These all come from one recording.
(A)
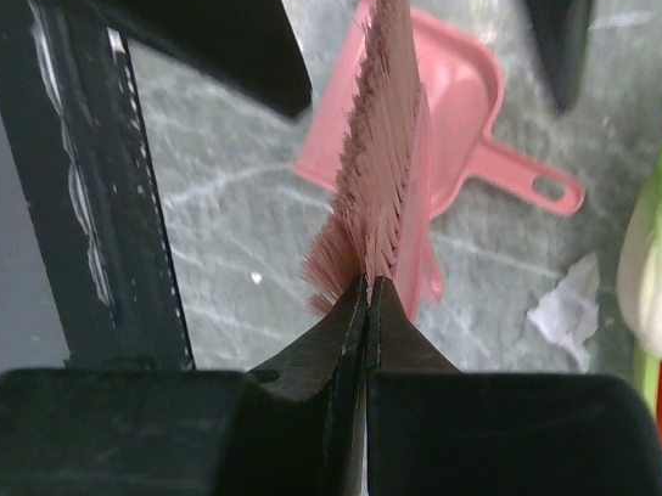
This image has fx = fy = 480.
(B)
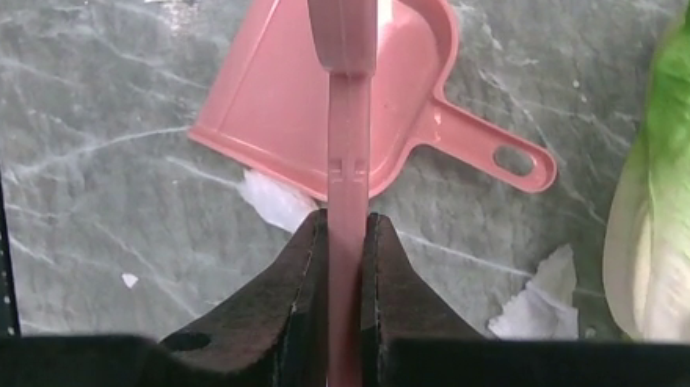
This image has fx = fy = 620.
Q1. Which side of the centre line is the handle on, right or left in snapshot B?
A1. Right.

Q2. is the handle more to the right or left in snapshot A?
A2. Right.

